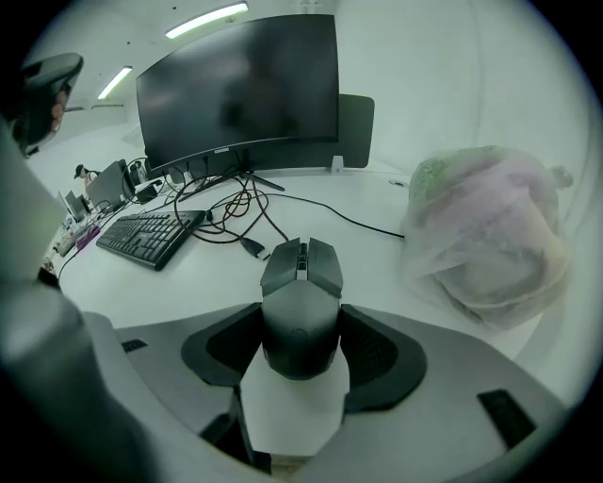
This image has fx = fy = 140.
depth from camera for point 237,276 From the lens, point 237,276 is about 15.5 centimeters away.
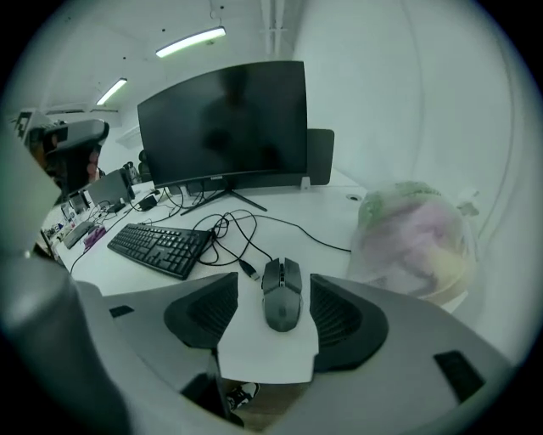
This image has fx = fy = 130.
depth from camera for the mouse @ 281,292 From the lens, the mouse @ 281,292 is about 16.4 centimeters away.
